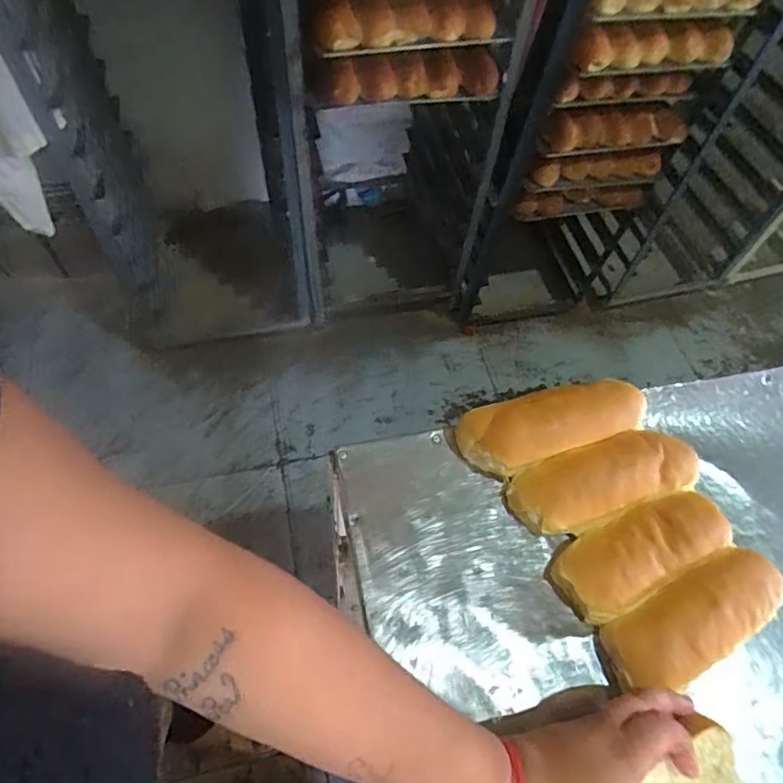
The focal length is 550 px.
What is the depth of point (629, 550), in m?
0.41
